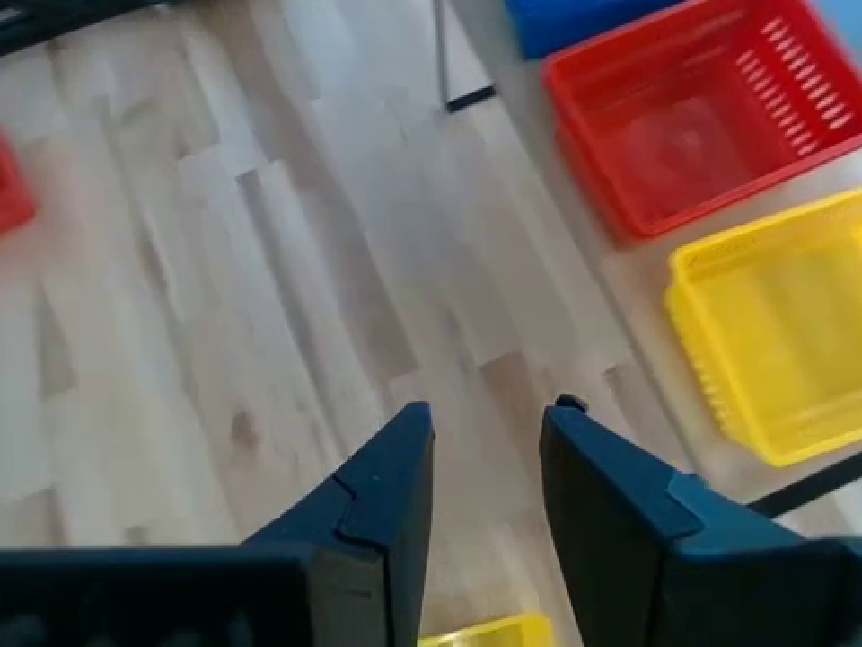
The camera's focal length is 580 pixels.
(1) Does the TCP fall short of the yellow basket at x=832, y=299 after 0.1 m along its heading?
a. No
b. Yes
Solution: b. Yes
(2) Left or right of the claw is the yellow basket at x=832, y=299?
a. left
b. right
Solution: b. right
